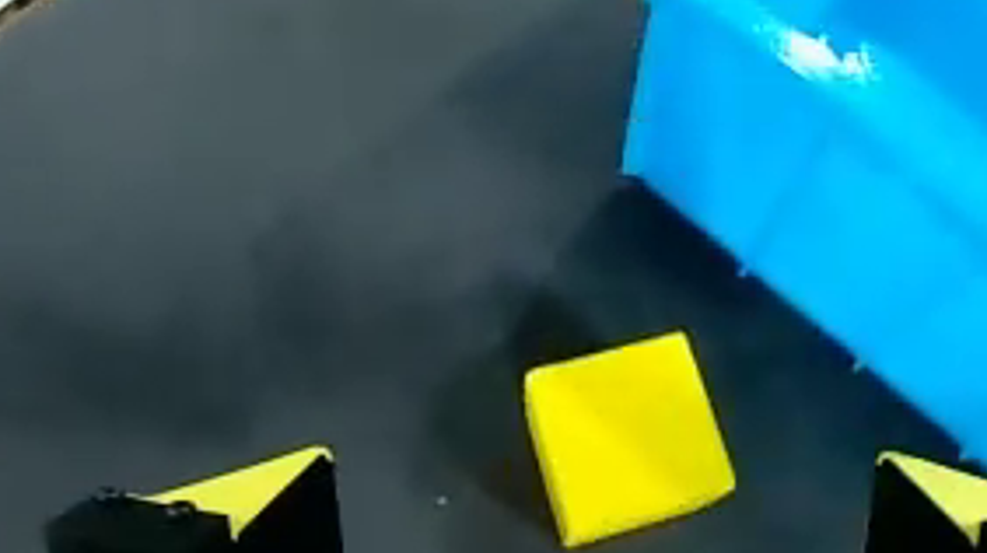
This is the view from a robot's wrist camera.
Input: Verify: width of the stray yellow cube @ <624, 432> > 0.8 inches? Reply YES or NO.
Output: YES
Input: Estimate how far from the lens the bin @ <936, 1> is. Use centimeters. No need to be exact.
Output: around 23 centimeters
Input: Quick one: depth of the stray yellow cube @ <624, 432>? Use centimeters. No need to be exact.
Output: around 12 centimeters
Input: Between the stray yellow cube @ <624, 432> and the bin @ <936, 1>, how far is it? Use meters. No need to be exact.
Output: around 0.18 meters
